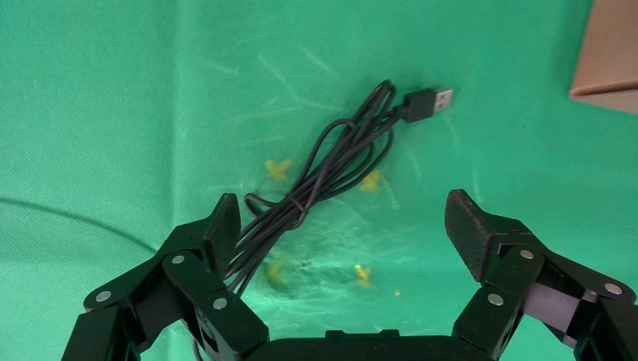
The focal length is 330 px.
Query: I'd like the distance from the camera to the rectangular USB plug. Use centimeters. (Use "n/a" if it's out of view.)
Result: Looking through the camera, the rectangular USB plug is about 18.3 cm away.
